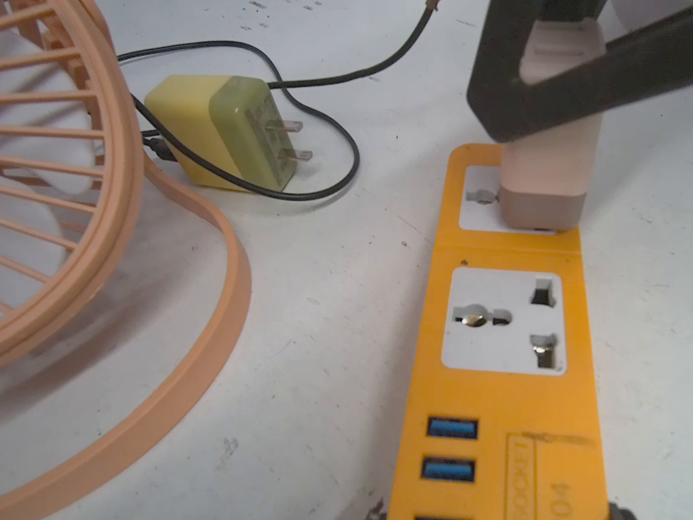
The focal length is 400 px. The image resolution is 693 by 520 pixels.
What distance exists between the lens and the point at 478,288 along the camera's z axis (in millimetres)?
119

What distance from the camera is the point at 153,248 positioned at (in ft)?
0.693

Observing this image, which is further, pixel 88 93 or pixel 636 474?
pixel 88 93

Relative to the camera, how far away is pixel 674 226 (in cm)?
15.5

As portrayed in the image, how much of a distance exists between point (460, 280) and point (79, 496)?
133mm

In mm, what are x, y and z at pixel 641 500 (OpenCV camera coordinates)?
(86, 66, 98)

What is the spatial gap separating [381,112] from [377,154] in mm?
39

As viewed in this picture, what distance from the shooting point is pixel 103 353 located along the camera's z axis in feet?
0.586

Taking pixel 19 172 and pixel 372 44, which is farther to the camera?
pixel 372 44

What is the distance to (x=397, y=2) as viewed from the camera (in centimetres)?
35.3

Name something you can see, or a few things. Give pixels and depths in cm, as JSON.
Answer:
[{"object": "loose yellow adapter", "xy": [218, 134], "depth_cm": 20.1}, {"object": "power strip", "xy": [502, 392], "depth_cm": 9.8}, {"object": "pink adapter", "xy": [539, 194], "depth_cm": 11.3}]

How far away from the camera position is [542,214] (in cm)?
11.9

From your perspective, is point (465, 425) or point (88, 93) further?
point (88, 93)

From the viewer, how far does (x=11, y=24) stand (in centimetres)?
14.5

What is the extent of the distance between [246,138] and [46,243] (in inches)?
3.24

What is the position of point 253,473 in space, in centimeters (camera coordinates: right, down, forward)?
(-2.8, 6.3, 13.3)

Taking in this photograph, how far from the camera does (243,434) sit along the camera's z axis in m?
0.141

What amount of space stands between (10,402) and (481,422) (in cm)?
17.2
